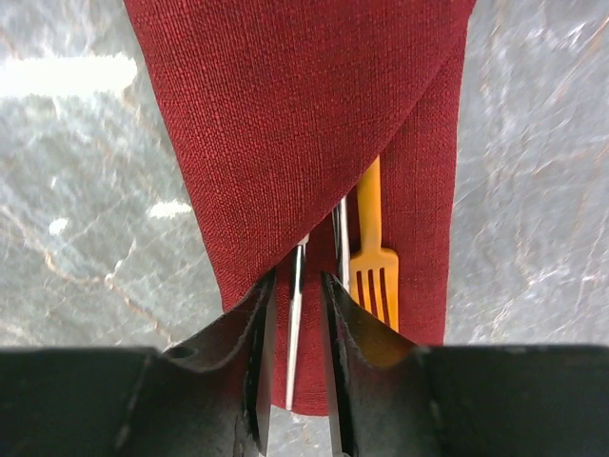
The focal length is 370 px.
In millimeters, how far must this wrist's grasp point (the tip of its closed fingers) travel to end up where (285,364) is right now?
46

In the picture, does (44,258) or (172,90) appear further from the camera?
(44,258)

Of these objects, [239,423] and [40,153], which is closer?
[239,423]

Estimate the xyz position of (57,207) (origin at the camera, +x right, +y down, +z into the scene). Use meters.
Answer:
(-0.085, -0.008, 0.128)

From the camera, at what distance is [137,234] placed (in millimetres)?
142

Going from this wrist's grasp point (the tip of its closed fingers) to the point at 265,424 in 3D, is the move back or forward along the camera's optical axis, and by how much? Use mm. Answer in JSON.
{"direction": "back", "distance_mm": 28}

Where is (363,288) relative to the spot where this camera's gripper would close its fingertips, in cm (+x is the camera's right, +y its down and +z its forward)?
(2.6, 0.3, 0.0)

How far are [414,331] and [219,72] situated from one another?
0.448 ft

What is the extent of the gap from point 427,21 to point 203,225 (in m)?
0.094

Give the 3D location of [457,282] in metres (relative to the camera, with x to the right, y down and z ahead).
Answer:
(0.086, 0.029, 0.207)

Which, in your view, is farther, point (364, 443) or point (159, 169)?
point (159, 169)

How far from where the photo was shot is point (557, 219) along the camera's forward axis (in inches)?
7.65

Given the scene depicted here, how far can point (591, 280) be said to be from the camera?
0.241 meters

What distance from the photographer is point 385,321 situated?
6.21 inches

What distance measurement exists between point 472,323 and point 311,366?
0.403 ft

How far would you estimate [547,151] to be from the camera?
0.538 ft

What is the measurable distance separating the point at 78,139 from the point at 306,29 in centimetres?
7.8

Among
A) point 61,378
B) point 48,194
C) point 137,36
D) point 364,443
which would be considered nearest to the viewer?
point 61,378

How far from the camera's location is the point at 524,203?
18.1 centimetres

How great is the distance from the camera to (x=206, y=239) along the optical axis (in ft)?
0.445

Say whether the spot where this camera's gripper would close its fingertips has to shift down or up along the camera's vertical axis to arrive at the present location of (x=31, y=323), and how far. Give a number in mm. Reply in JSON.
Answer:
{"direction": "down", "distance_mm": 19}

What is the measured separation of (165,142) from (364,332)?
0.088 m

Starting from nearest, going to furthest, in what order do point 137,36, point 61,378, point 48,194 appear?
point 61,378, point 137,36, point 48,194

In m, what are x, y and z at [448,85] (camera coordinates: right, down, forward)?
(0.047, -0.047, 0.119)

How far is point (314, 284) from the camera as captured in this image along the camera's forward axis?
5.95 inches

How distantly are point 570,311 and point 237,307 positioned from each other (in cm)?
26.2

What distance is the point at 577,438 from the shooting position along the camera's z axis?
30 millimetres
